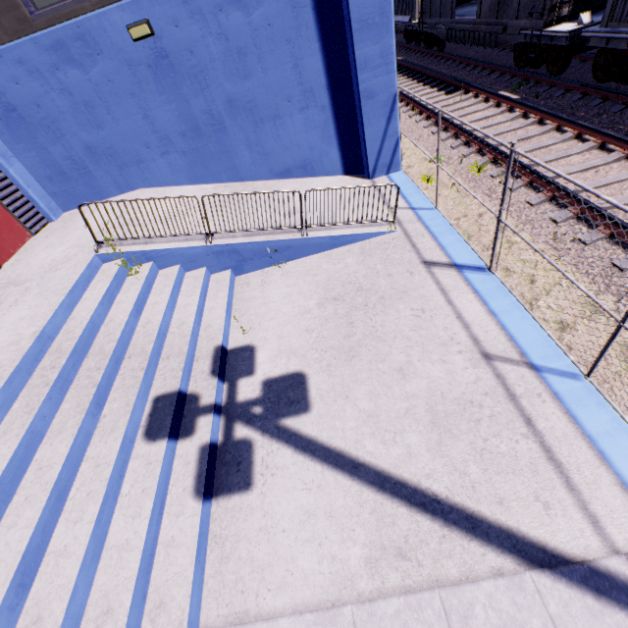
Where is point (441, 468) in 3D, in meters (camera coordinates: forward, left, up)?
(3.65, -1.48, -1.80)

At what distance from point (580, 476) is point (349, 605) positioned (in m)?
2.69

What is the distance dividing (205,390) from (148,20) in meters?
7.77

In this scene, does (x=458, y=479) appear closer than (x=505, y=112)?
Yes

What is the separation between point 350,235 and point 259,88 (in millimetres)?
4552

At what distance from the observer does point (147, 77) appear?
24.6 feet

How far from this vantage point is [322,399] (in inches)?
183

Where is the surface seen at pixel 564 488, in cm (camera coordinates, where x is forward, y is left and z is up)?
(325, -260, -180)

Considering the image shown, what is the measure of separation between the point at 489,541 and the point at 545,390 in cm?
195

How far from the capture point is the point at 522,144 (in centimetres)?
842

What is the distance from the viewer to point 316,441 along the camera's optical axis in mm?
4238

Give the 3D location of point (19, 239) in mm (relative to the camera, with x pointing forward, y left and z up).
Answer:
(8109, 7615, 1913)

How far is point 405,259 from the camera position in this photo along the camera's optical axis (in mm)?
6398

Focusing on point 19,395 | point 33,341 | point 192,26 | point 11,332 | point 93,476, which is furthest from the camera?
point 192,26

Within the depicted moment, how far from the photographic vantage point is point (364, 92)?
25.6ft

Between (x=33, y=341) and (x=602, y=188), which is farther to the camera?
(x=602, y=188)

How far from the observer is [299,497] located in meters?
3.80

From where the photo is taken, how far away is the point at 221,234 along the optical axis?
718 cm

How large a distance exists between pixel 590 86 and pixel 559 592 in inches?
508

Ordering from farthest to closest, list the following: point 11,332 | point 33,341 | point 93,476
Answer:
point 11,332
point 33,341
point 93,476

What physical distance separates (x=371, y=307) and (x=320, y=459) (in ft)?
9.06

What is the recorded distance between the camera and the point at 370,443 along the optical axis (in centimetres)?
405
